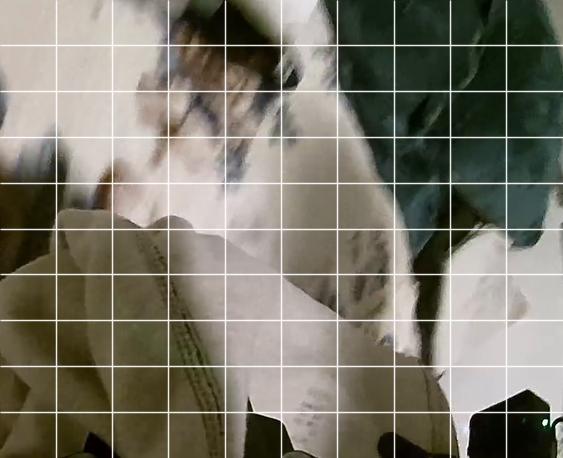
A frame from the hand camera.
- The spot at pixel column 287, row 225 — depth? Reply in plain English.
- In camera coordinates, the spot at pixel column 287, row 225 has a depth of 373 mm.
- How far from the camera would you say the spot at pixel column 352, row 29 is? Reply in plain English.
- From the lens, the spot at pixel column 352, row 29 is about 521 mm away.
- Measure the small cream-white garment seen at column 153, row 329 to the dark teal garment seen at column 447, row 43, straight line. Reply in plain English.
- The direct distance between the small cream-white garment seen at column 153, row 329 and the dark teal garment seen at column 447, row 43 works out to 628 mm.
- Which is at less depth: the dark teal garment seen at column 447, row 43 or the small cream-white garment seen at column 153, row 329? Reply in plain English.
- Between the dark teal garment seen at column 447, row 43 and the small cream-white garment seen at column 153, row 329, the one closer to the camera is the small cream-white garment.
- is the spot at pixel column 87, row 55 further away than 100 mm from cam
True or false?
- True.
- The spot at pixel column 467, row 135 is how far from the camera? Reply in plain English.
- Measured from the camera, the spot at pixel column 467, row 135 is 633 mm away.
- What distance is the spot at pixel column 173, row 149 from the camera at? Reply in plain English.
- The image puts the spot at pixel column 173, row 149 at a depth of 276 mm.
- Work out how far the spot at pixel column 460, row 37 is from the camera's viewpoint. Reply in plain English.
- The spot at pixel column 460, row 37 sits 565 mm from the camera.
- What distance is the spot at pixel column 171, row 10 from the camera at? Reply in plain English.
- The spot at pixel column 171, row 10 has a depth from the camera of 278 mm.
